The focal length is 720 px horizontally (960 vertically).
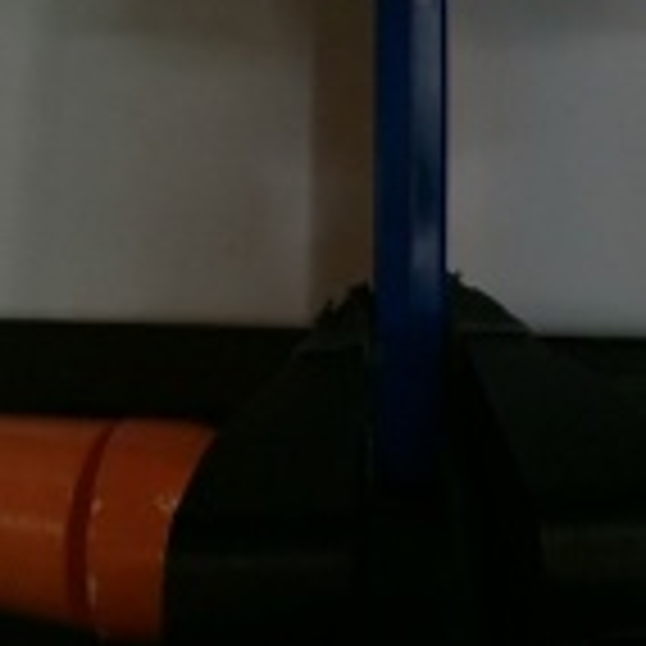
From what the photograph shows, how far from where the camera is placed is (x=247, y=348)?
19.6 cm

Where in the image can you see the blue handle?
[411, 65]

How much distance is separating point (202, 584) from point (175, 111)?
14.7 cm

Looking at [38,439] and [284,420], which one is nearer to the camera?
[284,420]

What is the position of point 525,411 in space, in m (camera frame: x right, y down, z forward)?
(0.026, 0.008, 0.092)

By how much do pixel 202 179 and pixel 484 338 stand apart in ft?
0.37

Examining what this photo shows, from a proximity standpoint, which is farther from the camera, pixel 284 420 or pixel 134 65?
pixel 134 65

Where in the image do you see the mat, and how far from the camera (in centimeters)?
(147,65), 20.6 centimeters

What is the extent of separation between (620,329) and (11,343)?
16.7 cm

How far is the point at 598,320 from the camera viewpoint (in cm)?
18.2

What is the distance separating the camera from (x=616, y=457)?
82 millimetres

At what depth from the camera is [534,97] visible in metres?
0.19

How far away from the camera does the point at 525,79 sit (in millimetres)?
189

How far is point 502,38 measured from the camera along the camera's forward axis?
0.19 m

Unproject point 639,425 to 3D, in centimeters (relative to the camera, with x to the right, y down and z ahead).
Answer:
(3.9, 0.9, 8.7)

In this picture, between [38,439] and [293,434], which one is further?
[38,439]

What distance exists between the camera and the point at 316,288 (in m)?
0.19

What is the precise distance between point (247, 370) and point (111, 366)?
1.53 inches

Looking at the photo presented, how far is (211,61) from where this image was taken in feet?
0.67
